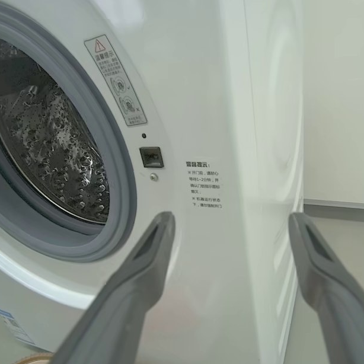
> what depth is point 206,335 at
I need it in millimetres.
Maybe 367 mm.
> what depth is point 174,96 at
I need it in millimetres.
Maybe 242 mm.
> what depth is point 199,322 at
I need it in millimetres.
Maybe 358 mm.
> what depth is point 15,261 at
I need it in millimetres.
Maybe 525 mm.
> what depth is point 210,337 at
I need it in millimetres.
Maybe 366 mm.
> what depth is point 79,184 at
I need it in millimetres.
Maybe 496 mm.
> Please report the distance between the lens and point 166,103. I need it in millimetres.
248 mm or so.
